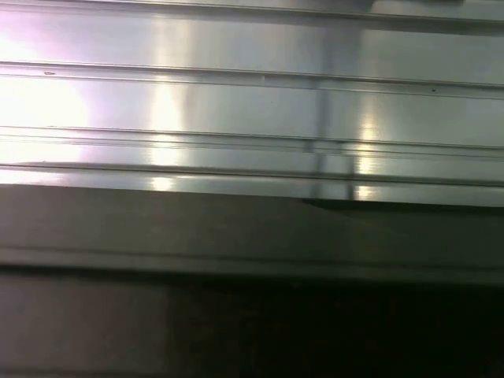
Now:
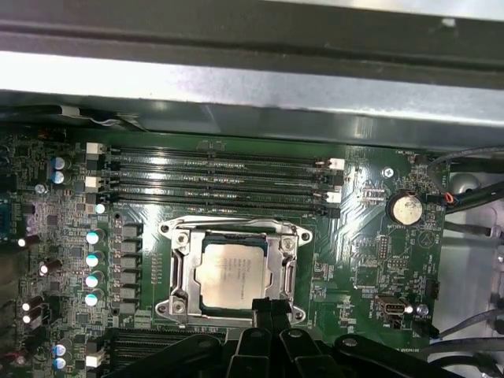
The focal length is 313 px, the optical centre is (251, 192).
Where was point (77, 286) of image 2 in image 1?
out of view
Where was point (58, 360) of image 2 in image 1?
out of view
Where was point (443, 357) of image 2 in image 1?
out of view
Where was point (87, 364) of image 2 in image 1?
out of view
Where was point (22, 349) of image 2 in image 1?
out of view
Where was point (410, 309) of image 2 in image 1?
out of view
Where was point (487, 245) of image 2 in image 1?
out of view
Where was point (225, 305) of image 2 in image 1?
out of view
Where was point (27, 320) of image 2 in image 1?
out of view
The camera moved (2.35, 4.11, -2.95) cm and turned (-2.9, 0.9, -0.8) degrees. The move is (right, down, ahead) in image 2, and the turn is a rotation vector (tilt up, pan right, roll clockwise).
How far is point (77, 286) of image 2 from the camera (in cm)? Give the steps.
In image 1: out of view, so can't triangulate
Estimated depth ~ 21.4 cm
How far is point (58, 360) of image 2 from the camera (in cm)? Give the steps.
In image 1: out of view, so can't triangulate
Estimated depth ~ 20.9 cm
